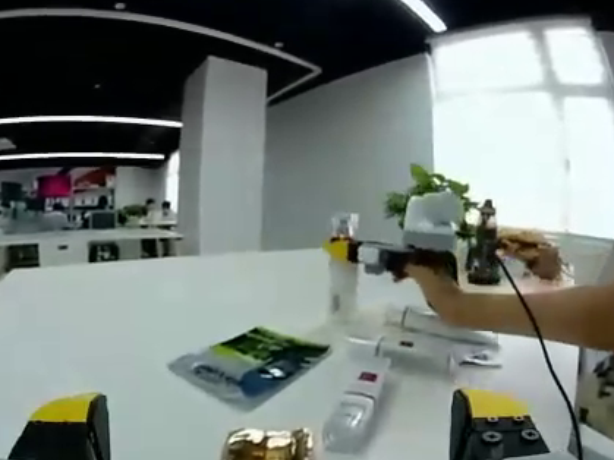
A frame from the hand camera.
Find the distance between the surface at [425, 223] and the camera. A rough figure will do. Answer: 36 centimetres
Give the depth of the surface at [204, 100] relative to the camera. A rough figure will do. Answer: 273 centimetres
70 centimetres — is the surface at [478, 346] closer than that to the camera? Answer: yes
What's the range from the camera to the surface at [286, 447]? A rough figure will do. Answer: 18 centimetres
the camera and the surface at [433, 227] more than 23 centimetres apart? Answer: yes
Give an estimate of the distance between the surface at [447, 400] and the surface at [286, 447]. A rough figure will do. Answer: 16 centimetres
